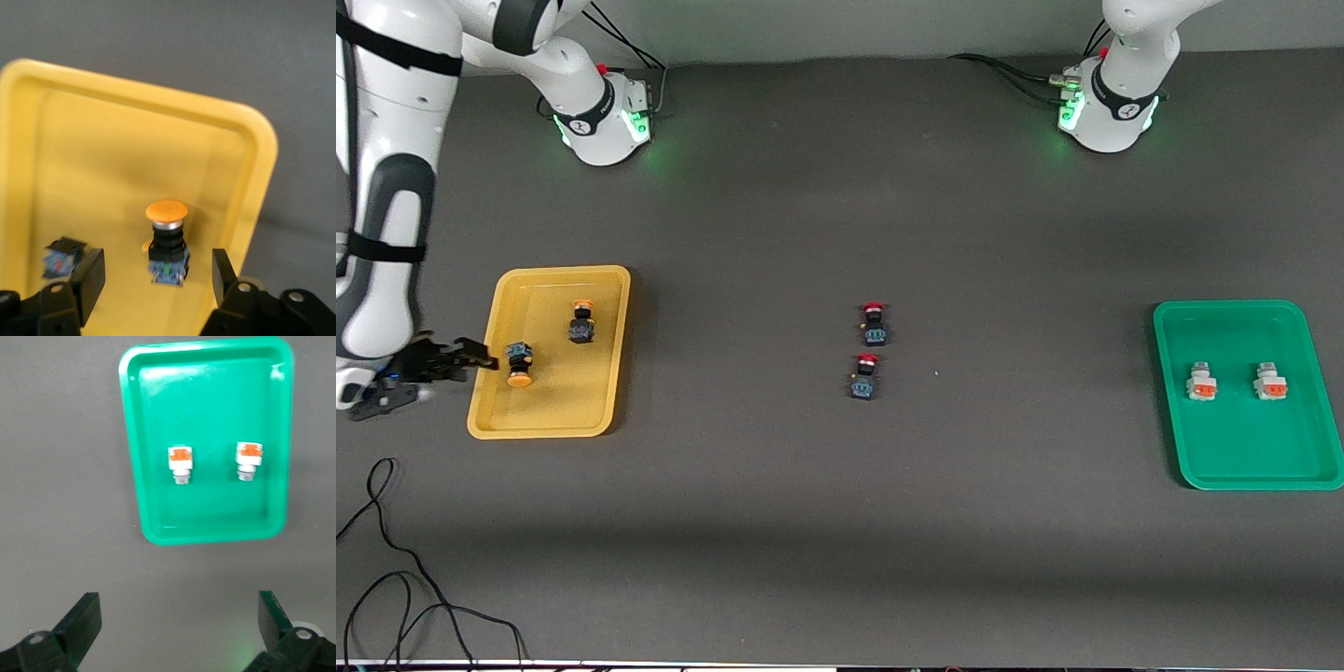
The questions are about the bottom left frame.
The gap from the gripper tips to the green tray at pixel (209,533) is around 13.8 in.
